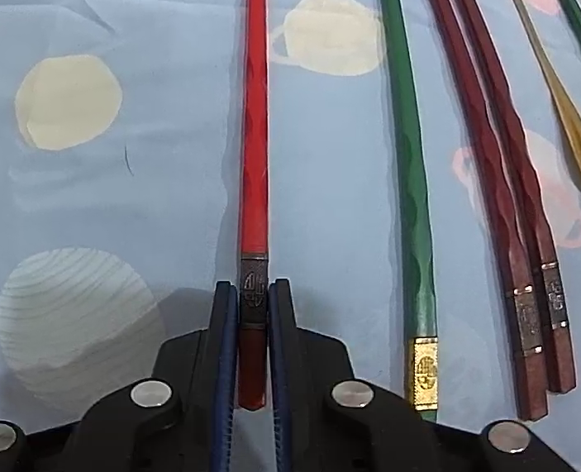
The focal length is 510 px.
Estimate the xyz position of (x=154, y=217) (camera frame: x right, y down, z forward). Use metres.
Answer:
(-0.038, -0.005, 0.138)

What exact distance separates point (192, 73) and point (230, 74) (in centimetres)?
1.2

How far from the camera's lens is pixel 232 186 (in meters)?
0.142

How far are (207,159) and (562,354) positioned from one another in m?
0.121

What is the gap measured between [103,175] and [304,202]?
0.058m

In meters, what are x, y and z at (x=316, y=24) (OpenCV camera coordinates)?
(0.009, -0.069, 0.157)

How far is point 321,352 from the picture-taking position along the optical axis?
0.093m

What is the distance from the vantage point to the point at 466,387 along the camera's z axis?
0.135 meters

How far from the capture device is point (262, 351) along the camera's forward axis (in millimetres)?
122

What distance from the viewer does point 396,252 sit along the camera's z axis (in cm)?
14.2

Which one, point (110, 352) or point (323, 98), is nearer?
point (110, 352)

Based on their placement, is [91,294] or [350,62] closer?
[91,294]

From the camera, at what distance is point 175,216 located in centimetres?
13.8

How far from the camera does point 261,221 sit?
0.452ft

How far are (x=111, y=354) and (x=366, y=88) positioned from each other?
10.9cm

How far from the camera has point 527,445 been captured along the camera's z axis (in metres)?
0.063

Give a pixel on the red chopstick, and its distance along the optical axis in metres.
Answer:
[255, 57], 0.152 metres
